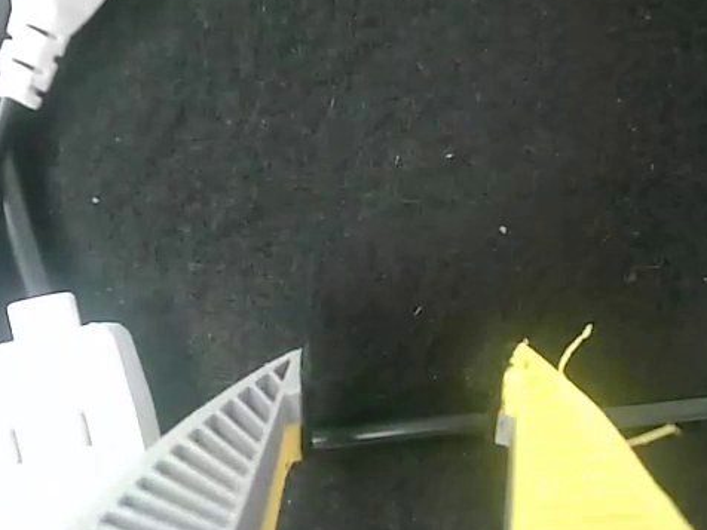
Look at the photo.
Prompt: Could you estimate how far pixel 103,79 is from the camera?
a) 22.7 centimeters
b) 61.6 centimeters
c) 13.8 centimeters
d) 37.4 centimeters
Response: c

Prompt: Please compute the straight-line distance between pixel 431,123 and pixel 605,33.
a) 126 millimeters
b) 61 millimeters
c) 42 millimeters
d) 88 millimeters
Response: c

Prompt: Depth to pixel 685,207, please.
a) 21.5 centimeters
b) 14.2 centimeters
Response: b

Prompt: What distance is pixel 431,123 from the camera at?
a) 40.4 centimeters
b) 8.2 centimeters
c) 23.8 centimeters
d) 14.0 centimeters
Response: d

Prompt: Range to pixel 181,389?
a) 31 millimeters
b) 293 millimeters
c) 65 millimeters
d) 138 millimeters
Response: d

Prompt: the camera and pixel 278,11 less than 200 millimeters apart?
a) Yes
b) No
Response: a

